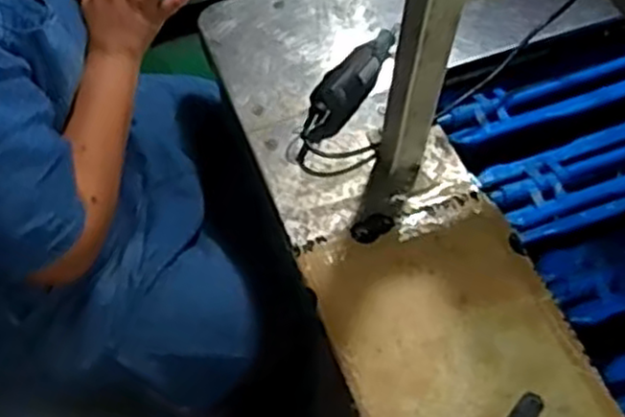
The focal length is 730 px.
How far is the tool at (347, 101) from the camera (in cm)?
93.3
